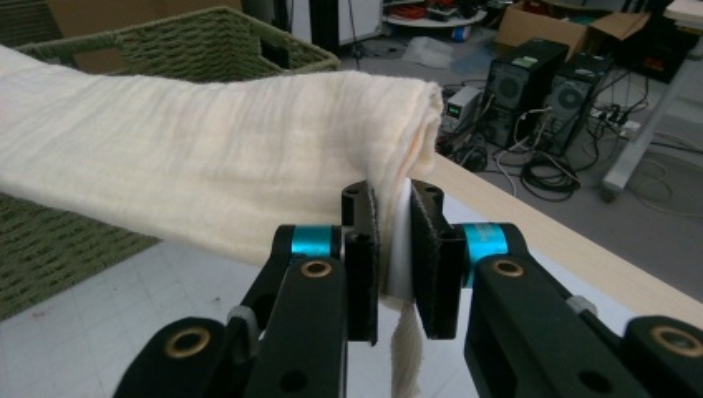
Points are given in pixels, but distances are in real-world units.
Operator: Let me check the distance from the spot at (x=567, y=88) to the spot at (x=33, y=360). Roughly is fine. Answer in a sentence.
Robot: The spot at (x=567, y=88) and the spot at (x=33, y=360) sit about 165 cm from each other.
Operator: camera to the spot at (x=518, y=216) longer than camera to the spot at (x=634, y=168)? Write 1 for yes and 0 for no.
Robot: 0
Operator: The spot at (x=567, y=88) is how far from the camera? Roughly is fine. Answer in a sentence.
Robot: The camera sees the spot at (x=567, y=88) at a depth of 139 cm.
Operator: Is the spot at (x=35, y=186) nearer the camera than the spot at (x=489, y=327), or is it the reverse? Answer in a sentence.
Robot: The spot at (x=35, y=186) and the spot at (x=489, y=327) differ in depth, and the closer of them is the spot at (x=489, y=327).
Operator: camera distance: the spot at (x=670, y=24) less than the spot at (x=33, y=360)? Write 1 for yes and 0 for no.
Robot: 0
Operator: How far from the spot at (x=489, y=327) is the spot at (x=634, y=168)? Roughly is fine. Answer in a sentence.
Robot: As the crow flies, the spot at (x=634, y=168) to the spot at (x=489, y=327) is 172 cm.
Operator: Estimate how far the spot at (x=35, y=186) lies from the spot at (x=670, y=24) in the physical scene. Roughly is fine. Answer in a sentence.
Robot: Between the spot at (x=670, y=24) and the spot at (x=35, y=186), the distance is 277 cm.
